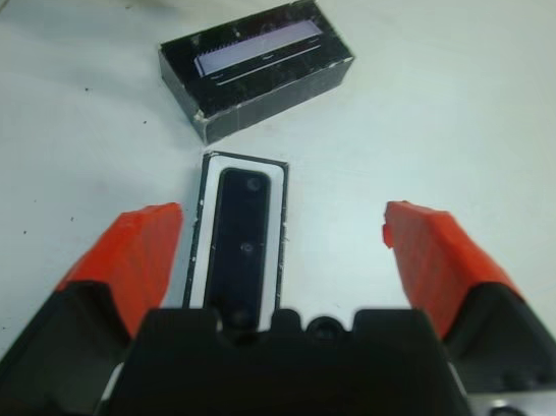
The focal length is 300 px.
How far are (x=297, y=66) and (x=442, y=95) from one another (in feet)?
0.427

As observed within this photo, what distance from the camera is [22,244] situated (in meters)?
0.154

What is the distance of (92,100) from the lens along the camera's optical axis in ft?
0.611

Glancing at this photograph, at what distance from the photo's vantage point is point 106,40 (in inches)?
7.89

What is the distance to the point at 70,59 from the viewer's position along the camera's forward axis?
19.1cm

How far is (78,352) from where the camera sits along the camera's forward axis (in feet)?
0.227

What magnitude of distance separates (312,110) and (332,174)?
0.048m

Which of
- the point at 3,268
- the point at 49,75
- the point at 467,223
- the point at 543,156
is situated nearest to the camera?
the point at 3,268

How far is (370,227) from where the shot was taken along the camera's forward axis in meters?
0.200

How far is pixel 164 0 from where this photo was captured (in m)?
0.219

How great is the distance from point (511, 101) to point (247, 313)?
282mm

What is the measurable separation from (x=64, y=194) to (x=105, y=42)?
102 millimetres

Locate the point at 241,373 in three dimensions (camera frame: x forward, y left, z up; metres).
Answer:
(0.047, 0.006, -0.027)

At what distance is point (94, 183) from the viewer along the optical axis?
171 millimetres

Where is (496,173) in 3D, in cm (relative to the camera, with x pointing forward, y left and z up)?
(23.6, -16.9, 2.7)

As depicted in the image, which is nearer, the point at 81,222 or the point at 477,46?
the point at 81,222

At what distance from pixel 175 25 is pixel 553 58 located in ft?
1.117

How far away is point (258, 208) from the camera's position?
6.53 inches

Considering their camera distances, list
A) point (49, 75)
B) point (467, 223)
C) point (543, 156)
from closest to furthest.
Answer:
point (49, 75)
point (467, 223)
point (543, 156)

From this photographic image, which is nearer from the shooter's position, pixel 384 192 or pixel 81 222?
pixel 81 222

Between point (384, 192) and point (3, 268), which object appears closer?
point (3, 268)

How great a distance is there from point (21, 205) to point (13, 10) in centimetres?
12.7

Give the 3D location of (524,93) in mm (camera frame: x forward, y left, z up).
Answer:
(269, -215, 100)
